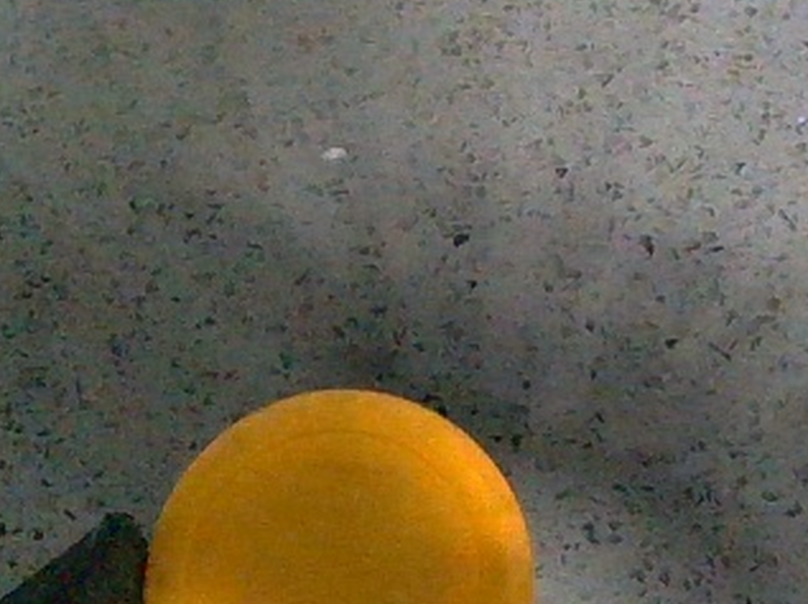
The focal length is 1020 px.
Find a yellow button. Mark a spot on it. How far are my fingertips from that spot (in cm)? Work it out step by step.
Where the fingertips would meet: at (549, 558), depth ≈ 10.2 cm
Yellow button: at (340, 587), depth ≈ 9.6 cm
Forward = object depth − fingertip depth = 9.6 − 10.2 = -0.6 cm
Right of the fingertips ≈ -2.0 cm
Down from the fingertips ≈ 0.2 cm
Total distance = √(forward² + right² + down²) = √((-0.6)² + (-2.0)² + 0.2²) = 2.1 cm
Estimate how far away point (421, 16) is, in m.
0.211
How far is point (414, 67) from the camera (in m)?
0.206
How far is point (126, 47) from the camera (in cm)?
21.0
